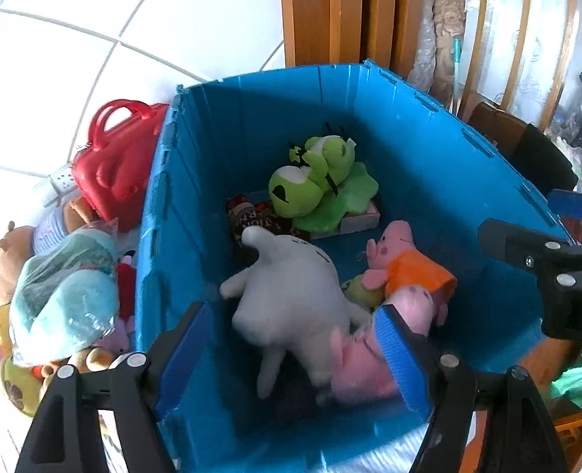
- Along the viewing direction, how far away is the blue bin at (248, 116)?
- 50.7 cm
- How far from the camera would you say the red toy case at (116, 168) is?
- 47.0 cm
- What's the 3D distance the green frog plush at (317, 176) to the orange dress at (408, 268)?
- 23.9 cm
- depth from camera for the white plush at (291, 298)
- 29.1 cm
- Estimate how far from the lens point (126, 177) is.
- 49.6 cm
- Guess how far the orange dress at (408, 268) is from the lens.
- 38.2 cm
